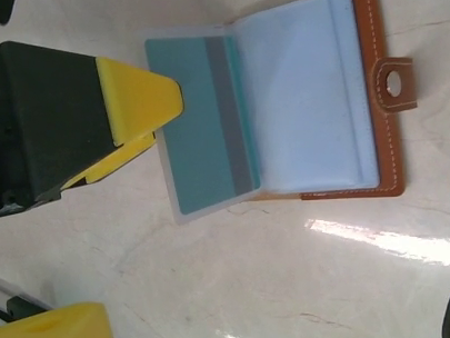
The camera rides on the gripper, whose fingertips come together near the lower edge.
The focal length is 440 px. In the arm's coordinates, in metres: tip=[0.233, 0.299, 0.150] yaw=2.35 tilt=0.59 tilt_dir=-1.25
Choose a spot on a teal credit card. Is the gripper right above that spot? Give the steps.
Teal credit card: pixel (212, 156)
Going straight down, the gripper lands at: (428, 178)
Offset right in the picture ≈ -0.100 m
Offset up in the picture ≈ 0.008 m
Picture right, in the arm's axes = (cos(yaw), sin(yaw)) = (cos(2.35), sin(2.35)) = (-0.703, 0.711)
Picture up, in the arm's axes = (-sin(yaw), cos(yaw)) = (-0.711, -0.703)
Move = offset right · picture right + offset up · picture up = -0.100 · (-0.703, 0.711) + 0.008 · (-0.711, -0.703) = (0.065, -0.077) m
New position = tip + move = (0.233, 0.299) + (0.065, -0.077) = (0.298, 0.222) m
Length of the move = √(0.065² + (-0.077)²) = 0.101 m
Lined up (within 0.02 m)? 0.101 ≥ 0.02, so no
